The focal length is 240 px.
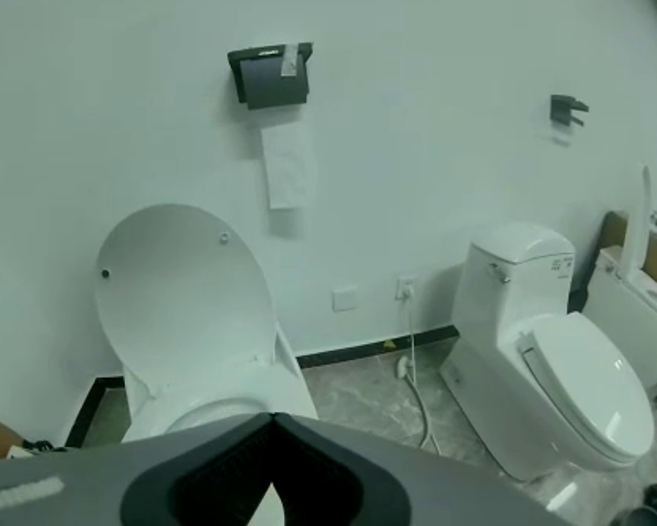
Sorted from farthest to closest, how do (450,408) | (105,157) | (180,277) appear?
1. (450,408)
2. (105,157)
3. (180,277)

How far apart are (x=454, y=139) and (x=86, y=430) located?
184.7 centimetres

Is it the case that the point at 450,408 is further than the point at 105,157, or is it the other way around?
the point at 450,408

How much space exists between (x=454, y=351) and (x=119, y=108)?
1.364 m

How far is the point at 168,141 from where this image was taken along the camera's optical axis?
0.515 m

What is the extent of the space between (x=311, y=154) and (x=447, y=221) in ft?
1.728

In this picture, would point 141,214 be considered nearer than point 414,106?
Yes

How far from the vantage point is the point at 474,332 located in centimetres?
69.7

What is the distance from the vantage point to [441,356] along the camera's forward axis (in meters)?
1.030

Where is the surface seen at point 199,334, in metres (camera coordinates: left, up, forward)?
(0.279, -0.152, 0.454)

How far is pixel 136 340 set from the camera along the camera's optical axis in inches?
15.28

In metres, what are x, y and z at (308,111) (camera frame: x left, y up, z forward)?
(0.037, 0.390, 0.579)

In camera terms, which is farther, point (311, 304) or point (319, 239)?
point (311, 304)

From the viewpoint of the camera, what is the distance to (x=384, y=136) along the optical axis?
2.147 feet

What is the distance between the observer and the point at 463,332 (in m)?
0.753

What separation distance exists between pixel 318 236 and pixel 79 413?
51.27 inches

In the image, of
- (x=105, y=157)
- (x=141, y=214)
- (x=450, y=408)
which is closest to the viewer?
(x=141, y=214)

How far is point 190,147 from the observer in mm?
541

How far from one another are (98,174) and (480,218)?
125.7 cm

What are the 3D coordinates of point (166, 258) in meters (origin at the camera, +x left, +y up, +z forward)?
(0.305, 0.018, 0.391)

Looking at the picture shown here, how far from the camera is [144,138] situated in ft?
1.613

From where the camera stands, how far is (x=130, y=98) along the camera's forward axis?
436 mm

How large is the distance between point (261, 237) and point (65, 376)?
1.093 m
